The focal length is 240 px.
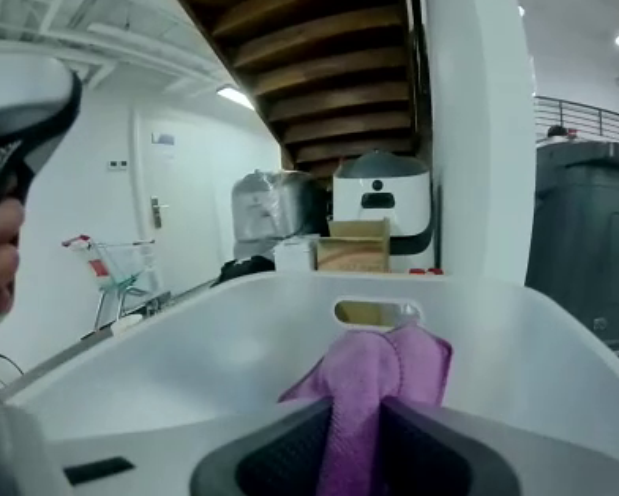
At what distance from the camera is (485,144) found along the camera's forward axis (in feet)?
1.28

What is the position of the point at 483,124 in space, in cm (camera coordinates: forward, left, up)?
(38.8, -34.0, 27.0)

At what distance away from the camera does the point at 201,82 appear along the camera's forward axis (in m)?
2.41

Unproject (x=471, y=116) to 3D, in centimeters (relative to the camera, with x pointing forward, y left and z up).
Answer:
(49.3, -39.1, 35.5)

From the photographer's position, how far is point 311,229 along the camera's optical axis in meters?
1.59

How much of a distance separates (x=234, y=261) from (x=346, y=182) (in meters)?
0.73

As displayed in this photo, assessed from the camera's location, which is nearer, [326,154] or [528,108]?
[528,108]

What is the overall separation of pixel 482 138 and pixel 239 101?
10.436ft

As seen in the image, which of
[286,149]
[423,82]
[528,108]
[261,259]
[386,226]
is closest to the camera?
[528,108]

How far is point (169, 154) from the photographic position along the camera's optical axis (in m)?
2.64

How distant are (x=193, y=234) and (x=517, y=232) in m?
3.20

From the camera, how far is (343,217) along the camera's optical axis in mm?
1239

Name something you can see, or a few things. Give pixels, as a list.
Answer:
- white plastic basket (179, 341)
- purple cloth towel (368, 381)

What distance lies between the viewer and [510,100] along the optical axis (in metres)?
0.33

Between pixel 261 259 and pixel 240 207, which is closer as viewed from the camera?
pixel 261 259

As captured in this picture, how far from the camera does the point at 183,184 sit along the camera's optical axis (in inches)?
111.83

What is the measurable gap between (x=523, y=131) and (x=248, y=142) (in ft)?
13.35

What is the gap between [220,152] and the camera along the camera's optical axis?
131.63 inches
